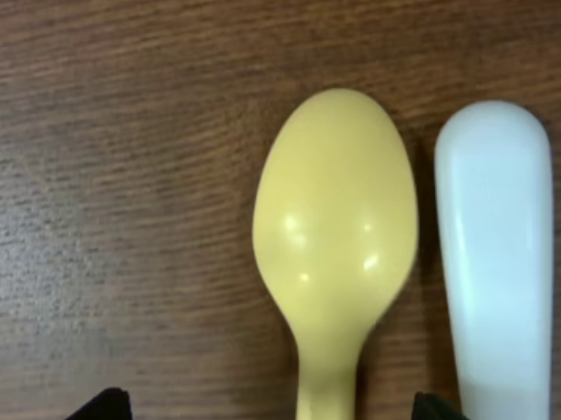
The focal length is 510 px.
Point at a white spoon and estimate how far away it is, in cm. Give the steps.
Pixel: (492, 151)
Edges: (447, 288), (552, 288)
Size in the image = 552 - 447 = 105 px
Actual size: about 2.0 cm
Distance = focal length * actual size / size in the image = 510 * 2.0 / 105 = 9.7 cm
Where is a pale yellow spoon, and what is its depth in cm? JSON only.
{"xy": [335, 214], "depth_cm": 10.3}
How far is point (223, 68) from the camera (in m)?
0.118
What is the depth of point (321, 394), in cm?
10.8
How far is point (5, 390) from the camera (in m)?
0.128
